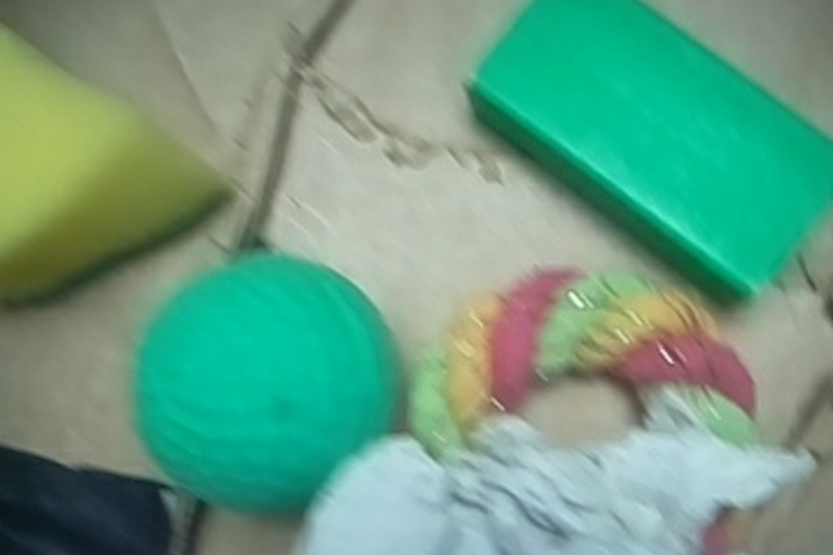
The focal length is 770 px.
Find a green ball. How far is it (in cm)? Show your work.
Position in the image: (267, 371)
Endpoints: (163, 468), (360, 293)
Apparent span = √((360 − 163)² + (468 − 293)²) = 264 px
Physical span ≈ 3.8 cm
Depth = focal length × physical span / apparent span = 770 × 3.8 / 264 = 11.1 cm
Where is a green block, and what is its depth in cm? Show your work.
Position in the image: (666, 138)
Endpoints: (515, 24), (802, 240)
Apparent span = √((802 − 515)² + (240 − 24)²) = 359 px
Physical span ≈ 5.9 cm
Depth = focal length × physical span / apparent span = 770 × 5.9 / 359 = 12.7 cm
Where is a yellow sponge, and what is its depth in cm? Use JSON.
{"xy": [24, 176], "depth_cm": 11.3}
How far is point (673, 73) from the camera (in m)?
0.125
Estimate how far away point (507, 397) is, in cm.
13.0
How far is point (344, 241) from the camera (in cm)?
14.1
